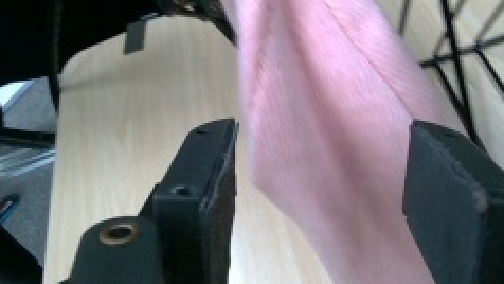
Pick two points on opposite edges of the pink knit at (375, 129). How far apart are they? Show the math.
Real span ~ 6.2 cm
Edges: (250, 152), (444, 118)
Span in the image = sqrt((444 - 250)**2 + (152 - 118)**2) = 197 px
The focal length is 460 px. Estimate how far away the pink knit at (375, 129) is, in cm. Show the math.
Distance = focal length * real span / span in the image = 460 * 6.2 / 197 = 14.5 cm
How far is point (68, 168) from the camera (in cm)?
39.1
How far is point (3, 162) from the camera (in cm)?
134.9
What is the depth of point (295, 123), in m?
0.140
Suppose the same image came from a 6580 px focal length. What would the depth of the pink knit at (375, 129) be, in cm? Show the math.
Distance = focal length * real span / span in the image = 6580 * 6.2 / 197 = 207.1 cm
